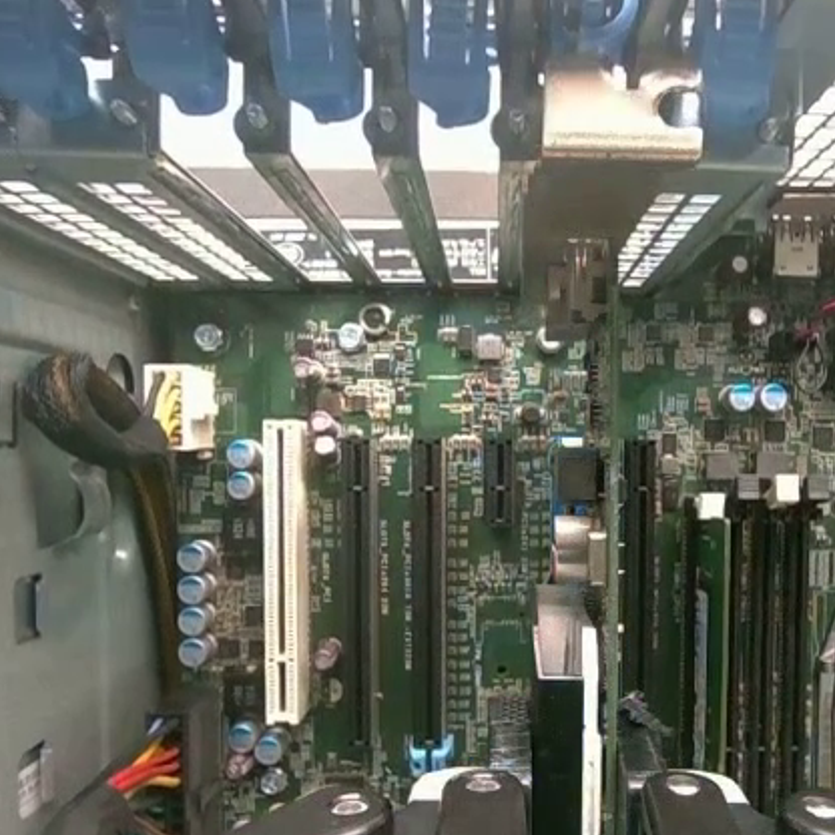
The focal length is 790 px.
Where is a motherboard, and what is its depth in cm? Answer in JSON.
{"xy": [452, 368], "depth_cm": 23.5}
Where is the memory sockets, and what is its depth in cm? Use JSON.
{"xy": [757, 627], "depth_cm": 23.6}
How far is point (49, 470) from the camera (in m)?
0.18
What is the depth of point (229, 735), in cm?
22.7
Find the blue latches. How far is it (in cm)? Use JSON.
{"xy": [314, 49], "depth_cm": 10.9}
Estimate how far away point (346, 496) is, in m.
0.23
